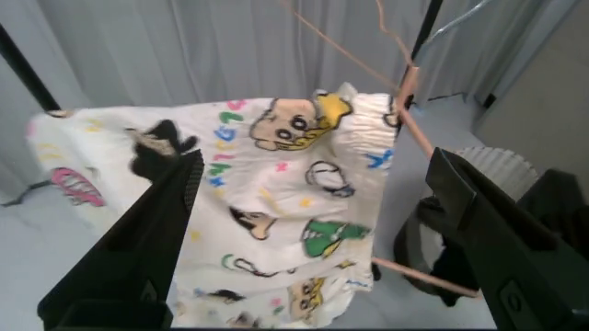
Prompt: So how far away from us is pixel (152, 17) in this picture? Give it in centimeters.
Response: 108 cm

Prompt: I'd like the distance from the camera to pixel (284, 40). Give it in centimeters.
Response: 132 cm

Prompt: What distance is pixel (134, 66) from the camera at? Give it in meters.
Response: 1.19 m

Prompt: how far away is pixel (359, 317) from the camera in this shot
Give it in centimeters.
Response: 110 cm

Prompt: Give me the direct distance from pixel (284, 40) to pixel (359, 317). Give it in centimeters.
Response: 117 cm

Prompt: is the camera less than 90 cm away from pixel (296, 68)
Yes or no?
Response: No

